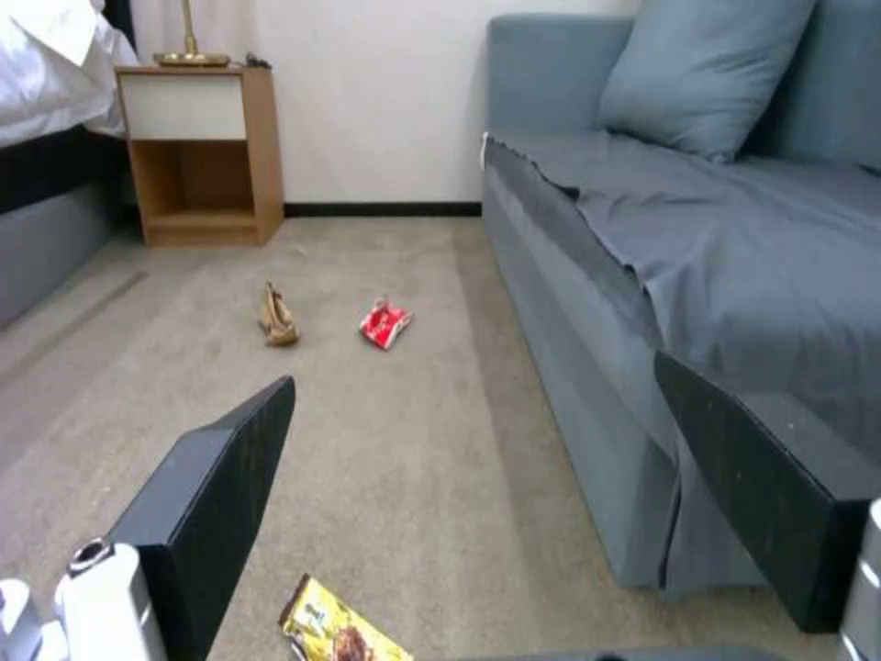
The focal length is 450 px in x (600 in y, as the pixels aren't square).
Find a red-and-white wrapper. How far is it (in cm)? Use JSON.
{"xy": [381, 327], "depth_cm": 106.6}
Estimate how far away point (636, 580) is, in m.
0.543
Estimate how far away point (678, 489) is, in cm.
40.0
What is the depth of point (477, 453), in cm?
75.5
